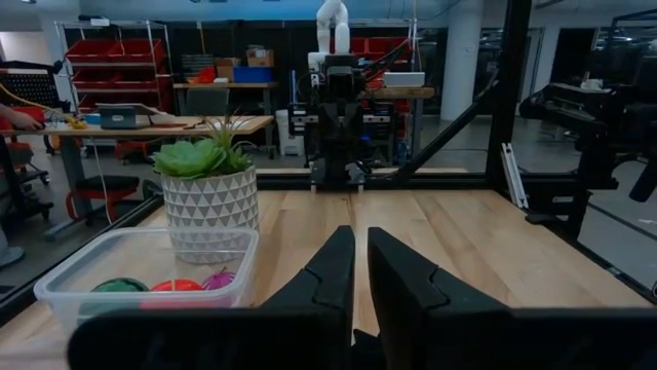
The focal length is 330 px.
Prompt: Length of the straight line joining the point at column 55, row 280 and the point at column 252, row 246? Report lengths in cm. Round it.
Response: 17 cm

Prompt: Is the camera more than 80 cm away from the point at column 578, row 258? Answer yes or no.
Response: no

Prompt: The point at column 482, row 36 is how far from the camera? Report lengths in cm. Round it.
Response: 531 cm

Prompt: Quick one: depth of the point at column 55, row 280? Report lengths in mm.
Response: 285 mm

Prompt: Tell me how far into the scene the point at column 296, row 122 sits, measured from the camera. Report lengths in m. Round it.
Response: 0.60 m

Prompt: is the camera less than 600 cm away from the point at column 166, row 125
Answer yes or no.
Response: yes

